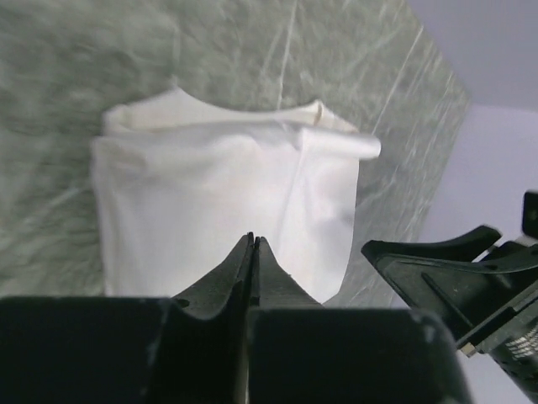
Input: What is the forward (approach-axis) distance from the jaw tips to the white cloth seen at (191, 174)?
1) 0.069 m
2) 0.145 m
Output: 1)
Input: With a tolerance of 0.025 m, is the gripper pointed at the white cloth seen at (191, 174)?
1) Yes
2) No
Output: 2)
